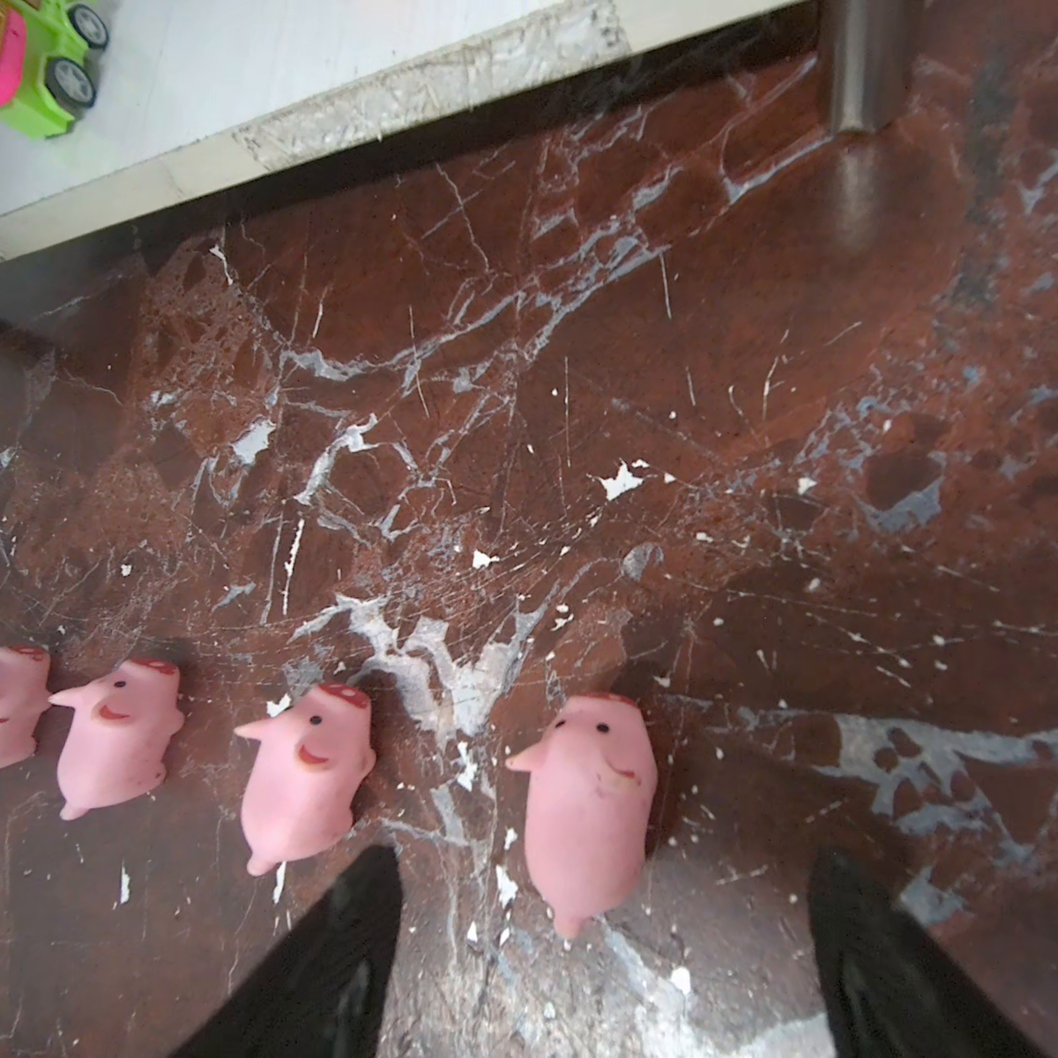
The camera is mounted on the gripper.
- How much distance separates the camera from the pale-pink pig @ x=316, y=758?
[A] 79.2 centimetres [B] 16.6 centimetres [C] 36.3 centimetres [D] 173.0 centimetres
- [B]
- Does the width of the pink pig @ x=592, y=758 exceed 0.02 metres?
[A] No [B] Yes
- [B]
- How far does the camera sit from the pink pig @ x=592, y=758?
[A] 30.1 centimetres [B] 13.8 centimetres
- [B]
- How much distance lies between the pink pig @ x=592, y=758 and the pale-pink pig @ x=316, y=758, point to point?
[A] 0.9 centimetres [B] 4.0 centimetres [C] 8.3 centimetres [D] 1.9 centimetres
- [C]
